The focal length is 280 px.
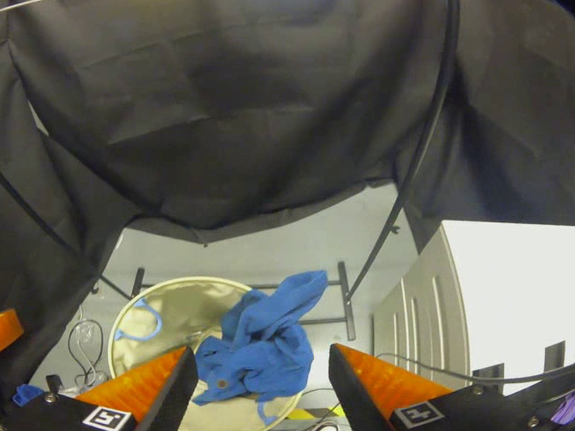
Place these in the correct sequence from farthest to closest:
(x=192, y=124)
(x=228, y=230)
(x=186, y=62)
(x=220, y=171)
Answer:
(x=228, y=230)
(x=220, y=171)
(x=192, y=124)
(x=186, y=62)

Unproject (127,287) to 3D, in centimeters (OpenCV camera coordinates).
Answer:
(-64.7, 33.1, 94.1)

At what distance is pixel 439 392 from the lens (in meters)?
0.076

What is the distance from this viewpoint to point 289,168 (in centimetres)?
102.2

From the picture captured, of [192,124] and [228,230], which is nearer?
[192,124]

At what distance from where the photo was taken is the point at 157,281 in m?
0.970

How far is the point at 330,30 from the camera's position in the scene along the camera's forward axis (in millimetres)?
679

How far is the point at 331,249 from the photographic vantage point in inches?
43.24

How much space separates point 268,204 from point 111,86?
0.811 metres

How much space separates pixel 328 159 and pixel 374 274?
0.548 meters

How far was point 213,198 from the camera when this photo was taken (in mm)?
1050

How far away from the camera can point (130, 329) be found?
0.444 meters

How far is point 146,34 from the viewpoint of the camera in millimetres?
607

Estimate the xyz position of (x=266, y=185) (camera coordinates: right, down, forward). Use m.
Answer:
(-0.080, -0.130, 1.048)

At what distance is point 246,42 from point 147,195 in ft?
2.527

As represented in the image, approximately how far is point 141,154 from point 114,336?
0.739m

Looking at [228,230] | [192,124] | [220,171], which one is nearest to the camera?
[192,124]

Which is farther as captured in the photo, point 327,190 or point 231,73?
point 327,190

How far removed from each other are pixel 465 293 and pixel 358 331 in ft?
2.001

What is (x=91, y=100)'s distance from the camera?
701 millimetres

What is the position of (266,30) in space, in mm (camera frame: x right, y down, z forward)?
(-44, -662, 668)

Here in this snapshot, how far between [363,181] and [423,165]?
306mm

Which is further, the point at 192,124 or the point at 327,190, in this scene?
the point at 327,190
